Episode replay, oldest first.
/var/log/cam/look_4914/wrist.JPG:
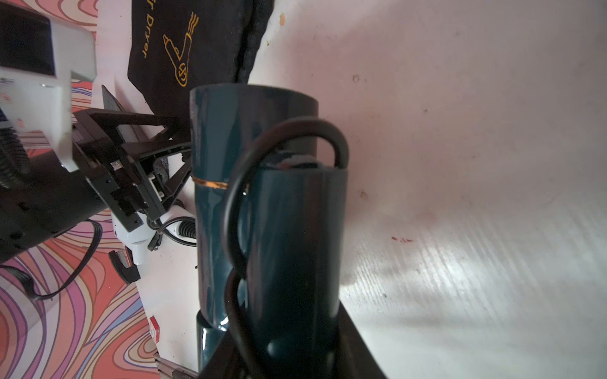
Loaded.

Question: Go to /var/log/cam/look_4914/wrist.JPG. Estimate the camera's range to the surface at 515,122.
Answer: Roughly 9.7cm

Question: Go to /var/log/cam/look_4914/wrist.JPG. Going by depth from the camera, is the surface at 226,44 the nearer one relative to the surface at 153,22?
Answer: Yes

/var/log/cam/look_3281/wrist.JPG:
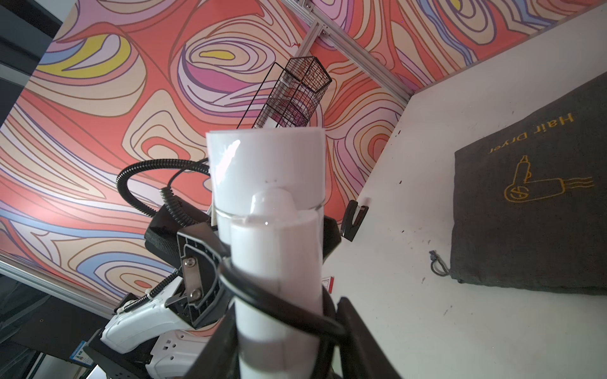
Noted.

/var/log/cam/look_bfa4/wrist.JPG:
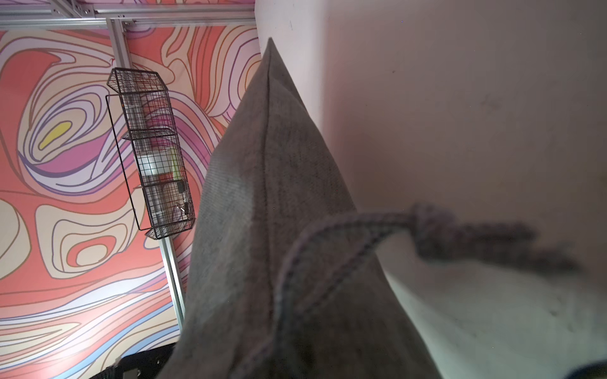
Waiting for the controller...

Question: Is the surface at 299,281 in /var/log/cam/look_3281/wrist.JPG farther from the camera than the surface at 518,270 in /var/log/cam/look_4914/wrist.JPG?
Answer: No

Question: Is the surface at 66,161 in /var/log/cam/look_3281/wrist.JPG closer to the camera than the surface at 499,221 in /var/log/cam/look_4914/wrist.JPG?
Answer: No

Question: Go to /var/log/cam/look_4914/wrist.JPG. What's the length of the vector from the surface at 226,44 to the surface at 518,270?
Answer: Roughly 25.0cm

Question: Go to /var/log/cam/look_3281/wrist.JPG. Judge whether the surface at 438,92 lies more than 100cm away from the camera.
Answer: No

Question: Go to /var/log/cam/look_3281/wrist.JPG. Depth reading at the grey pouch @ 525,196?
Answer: Roughly 28.0cm

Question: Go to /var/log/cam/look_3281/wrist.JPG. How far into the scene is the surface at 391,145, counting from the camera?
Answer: Roughly 66.2cm

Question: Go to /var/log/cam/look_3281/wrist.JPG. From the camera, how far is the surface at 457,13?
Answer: Roughly 47.5cm

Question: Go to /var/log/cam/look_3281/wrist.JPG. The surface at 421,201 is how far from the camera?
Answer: Roughly 44.1cm

